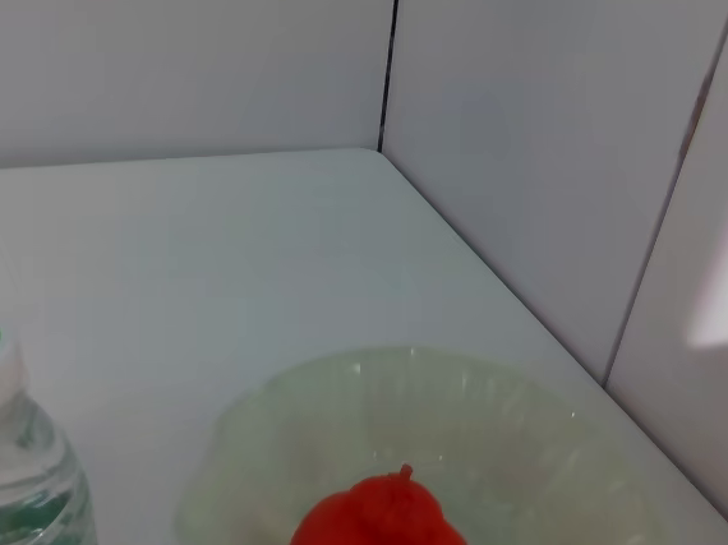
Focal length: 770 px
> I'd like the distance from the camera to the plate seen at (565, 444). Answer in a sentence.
Seen from the camera, the plate seen at (565, 444) lies at a depth of 414 mm.
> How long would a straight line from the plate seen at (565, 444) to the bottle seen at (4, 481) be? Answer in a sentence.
Taking depth into account, the plate seen at (565, 444) and the bottle seen at (4, 481) are 279 mm apart.
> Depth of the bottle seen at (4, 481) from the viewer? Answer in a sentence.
The distance between the lens and the bottle seen at (4, 481) is 243 mm.
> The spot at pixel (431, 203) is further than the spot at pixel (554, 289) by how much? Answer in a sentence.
The extra depth of the spot at pixel (431, 203) over the spot at pixel (554, 289) is 169 mm.
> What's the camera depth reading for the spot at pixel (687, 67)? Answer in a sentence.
Judging by eye, the spot at pixel (687, 67) is 434 mm from the camera.
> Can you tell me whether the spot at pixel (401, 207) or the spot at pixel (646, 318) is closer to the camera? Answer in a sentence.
In this photo, of the spot at pixel (401, 207) and the spot at pixel (646, 318), the one closer to the camera is the spot at pixel (646, 318).
